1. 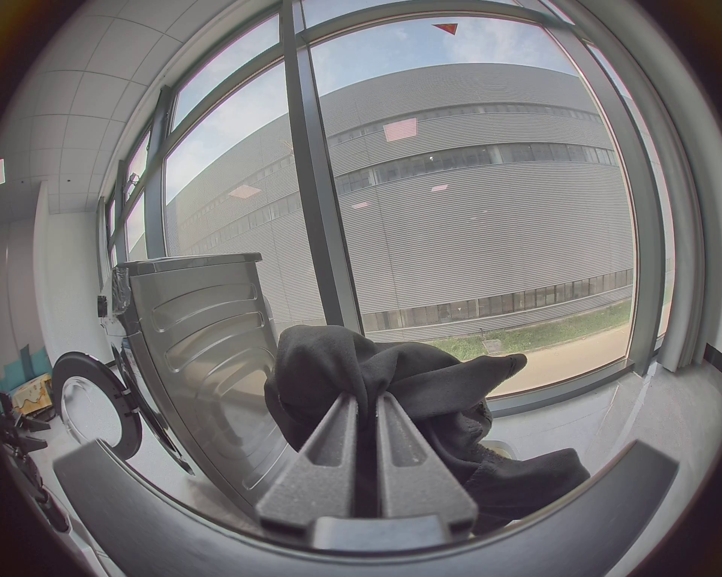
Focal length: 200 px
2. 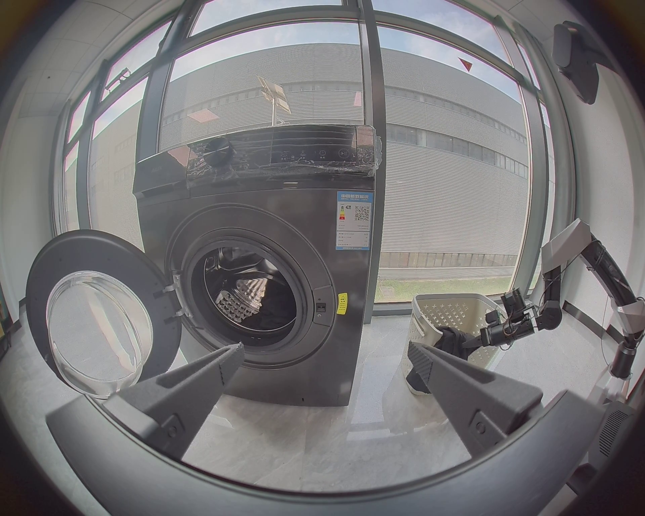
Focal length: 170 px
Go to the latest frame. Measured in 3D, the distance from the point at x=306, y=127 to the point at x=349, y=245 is 23.6 centimetres.
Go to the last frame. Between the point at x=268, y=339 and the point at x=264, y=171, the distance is 43.3 centimetres.
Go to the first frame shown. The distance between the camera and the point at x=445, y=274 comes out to 62.6 centimetres.
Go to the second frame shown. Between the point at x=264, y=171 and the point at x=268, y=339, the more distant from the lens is the point at x=268, y=339.
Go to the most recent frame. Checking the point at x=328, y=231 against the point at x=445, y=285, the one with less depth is the point at x=328, y=231.
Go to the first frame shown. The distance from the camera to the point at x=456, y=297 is 63.7 centimetres.
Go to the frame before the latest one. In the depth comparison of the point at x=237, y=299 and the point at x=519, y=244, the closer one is the point at x=237, y=299.
